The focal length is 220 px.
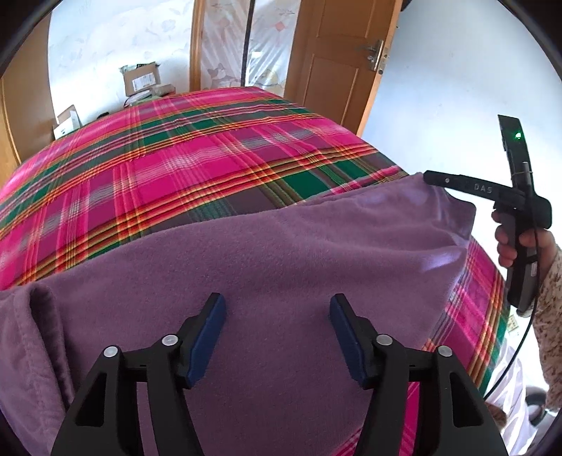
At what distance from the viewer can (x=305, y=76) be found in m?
1.243

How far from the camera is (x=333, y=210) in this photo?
0.559ft

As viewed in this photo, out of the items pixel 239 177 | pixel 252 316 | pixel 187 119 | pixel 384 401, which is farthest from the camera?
pixel 187 119

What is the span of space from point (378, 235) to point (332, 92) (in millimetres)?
1270

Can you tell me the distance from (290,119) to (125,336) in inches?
14.70

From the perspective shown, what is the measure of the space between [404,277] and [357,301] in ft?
0.154

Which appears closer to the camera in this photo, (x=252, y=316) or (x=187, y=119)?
(x=252, y=316)

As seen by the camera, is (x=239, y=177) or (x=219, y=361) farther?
(x=239, y=177)

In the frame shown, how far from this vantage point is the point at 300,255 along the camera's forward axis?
0.134 m

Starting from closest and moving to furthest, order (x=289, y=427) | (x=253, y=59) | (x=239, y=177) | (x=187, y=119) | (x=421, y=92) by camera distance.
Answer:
(x=289, y=427), (x=239, y=177), (x=187, y=119), (x=421, y=92), (x=253, y=59)

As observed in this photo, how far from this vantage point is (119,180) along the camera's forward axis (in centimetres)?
18.5

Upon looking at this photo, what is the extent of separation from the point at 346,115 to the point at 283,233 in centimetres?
115.9

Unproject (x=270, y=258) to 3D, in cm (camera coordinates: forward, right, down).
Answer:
(13.0, -0.6, 1.1)

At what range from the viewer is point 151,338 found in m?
0.095

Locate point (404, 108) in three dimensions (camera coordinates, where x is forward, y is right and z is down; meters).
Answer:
(0.920, 0.714, -0.763)

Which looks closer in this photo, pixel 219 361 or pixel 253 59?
pixel 219 361

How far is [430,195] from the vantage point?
216 millimetres

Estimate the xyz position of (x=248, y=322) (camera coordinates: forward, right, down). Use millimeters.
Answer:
(112, -17, 45)

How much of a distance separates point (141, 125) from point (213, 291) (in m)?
0.349

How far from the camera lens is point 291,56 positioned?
1.319 meters

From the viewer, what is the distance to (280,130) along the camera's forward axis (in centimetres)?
29.5

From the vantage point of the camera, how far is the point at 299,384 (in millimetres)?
95

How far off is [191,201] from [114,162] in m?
0.154
